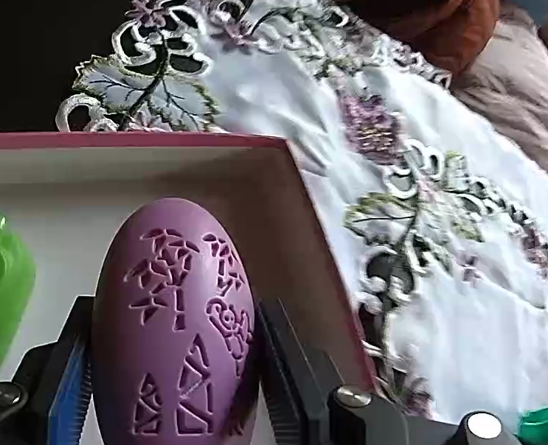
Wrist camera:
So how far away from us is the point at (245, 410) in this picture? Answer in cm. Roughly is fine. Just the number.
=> 10
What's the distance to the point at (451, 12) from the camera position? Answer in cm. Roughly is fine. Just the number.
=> 57
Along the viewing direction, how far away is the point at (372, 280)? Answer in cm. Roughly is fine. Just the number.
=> 26
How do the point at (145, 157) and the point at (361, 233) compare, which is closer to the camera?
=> point at (145, 157)
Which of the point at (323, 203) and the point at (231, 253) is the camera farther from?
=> point at (323, 203)
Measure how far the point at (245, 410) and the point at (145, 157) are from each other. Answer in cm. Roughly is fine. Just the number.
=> 12
